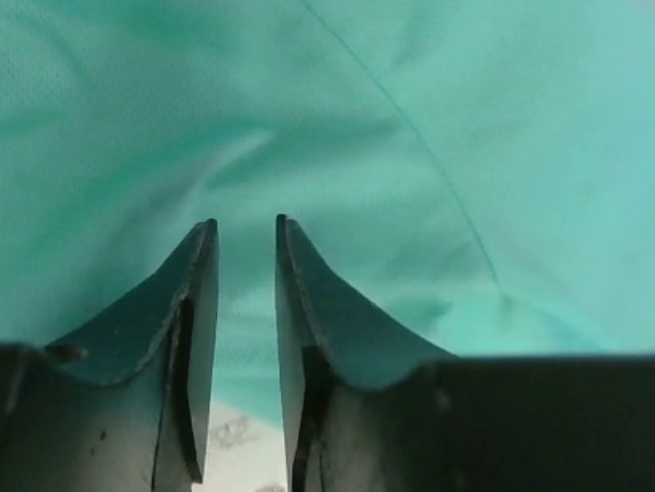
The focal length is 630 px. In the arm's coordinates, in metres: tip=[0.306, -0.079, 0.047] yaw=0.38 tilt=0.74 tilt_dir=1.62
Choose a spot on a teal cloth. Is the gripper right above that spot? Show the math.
Teal cloth: pixel (136, 5)
Spot straight below the gripper: (218, 210)
Gap right in the picture ≈ -0.020 m
Gap up in the picture ≈ 0.054 m
Picture right, in the arm's axes = (cos(yaw), sin(yaw)) = (cos(0.38), sin(0.38)) = (0.929, 0.371)
Picture up, in the arm's axes = (-sin(yaw), cos(yaw)) = (-0.371, 0.929)
Move = gap right * picture right + gap up * picture up = -0.020 * (0.929, 0.371) + 0.054 * (-0.371, 0.929) = (-0.039, 0.043) m
New position = tip + move = (0.306, -0.079) + (-0.039, 0.043) = (0.267, -0.036) m
Distance to move = sqrt((-0.039)^2 + 0.043^2) = 0.058 m
Lined up (within 0.02 m)? 0.058 >= 0.02, so no
